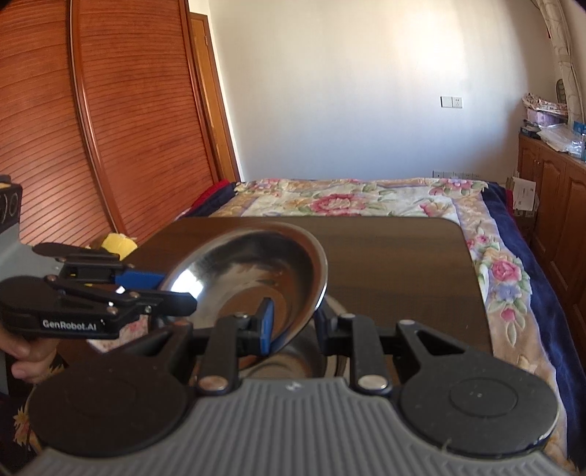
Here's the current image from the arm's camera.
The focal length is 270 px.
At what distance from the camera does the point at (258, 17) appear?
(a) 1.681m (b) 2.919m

(a)

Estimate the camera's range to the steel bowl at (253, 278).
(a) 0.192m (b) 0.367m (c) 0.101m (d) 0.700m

(a)

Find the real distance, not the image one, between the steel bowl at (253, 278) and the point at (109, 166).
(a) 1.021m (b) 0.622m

(a)

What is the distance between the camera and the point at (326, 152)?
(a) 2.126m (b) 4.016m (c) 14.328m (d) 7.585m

(a)

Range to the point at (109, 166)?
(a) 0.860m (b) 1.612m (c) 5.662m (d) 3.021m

(a)

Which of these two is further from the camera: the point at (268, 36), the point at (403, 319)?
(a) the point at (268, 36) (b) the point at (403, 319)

(a)

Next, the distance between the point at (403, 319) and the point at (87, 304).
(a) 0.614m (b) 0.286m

(b)

